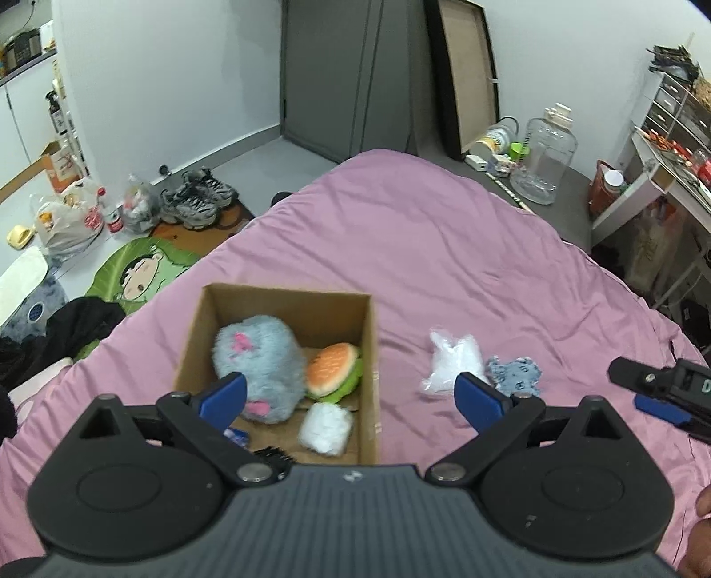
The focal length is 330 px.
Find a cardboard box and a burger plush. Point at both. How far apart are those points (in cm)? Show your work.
Cardboard box: at (322, 319), depth ≈ 30.7 cm
Burger plush: at (334, 372), depth ≈ 28.8 cm
Difference in the image plane ≈ 4.7 cm
Depth difference = 30.7 - 28.8 = 1.9 cm
Straight-line distance = √(difference in the image plane² + depth difference²) = √(4.7² + 1.9²) = 5.1 cm
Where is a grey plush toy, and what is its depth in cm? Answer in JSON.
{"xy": [260, 348], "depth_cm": 27.3}
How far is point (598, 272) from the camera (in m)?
0.449
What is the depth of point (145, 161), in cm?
103.1
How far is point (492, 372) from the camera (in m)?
0.336
